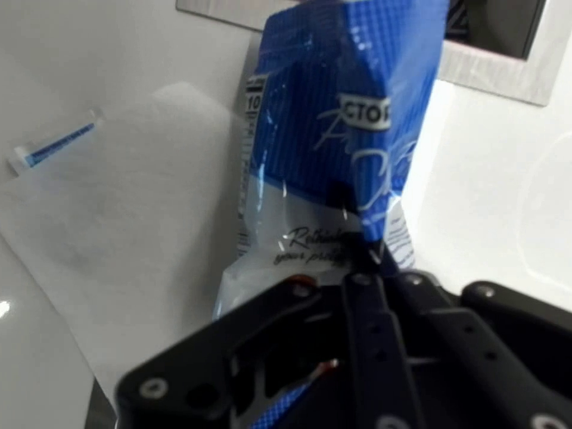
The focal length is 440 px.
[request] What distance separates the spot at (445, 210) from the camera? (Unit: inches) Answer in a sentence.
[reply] The range from the camera to the spot at (445, 210) is 8.6 inches.
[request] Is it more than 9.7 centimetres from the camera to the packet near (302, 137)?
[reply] Yes
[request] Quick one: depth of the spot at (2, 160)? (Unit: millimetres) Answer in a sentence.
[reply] The distance from the camera to the spot at (2, 160) is 214 millimetres.
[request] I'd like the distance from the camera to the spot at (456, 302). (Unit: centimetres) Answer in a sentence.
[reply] The estimated depth of the spot at (456, 302) from the camera is 12.3 centimetres.
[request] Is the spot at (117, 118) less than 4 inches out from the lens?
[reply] No
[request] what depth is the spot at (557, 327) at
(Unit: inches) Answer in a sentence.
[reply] Relative to the camera, the spot at (557, 327) sits at a depth of 4.1 inches.
